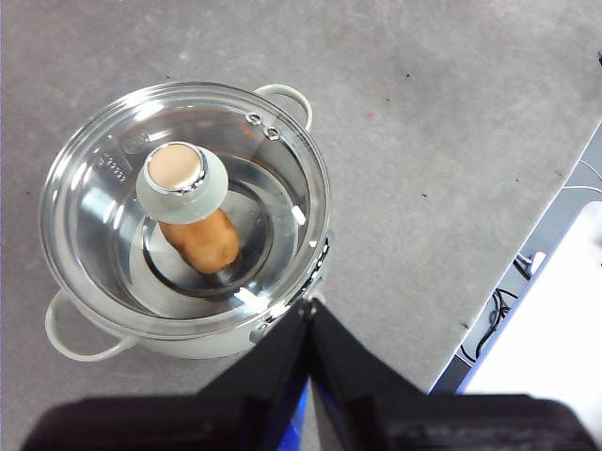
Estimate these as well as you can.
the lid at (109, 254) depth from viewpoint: 40.1 cm
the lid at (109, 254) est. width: 23.8 cm
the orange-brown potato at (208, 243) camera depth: 39.8 cm
